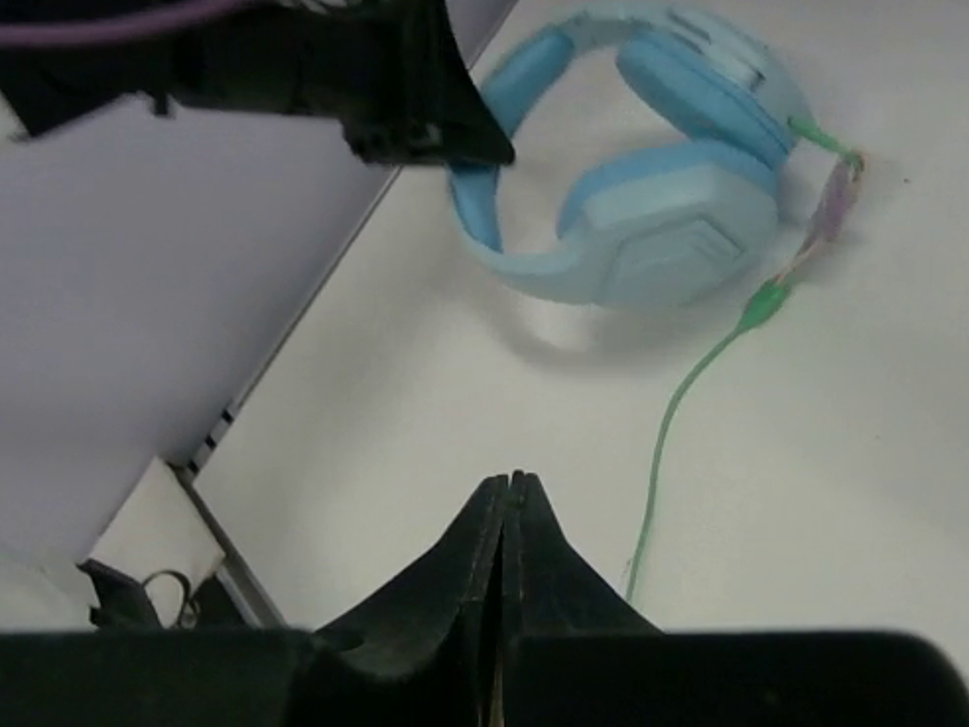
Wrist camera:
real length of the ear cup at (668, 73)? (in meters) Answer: 0.111
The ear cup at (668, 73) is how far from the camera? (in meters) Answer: 0.426
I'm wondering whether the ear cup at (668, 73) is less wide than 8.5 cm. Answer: yes
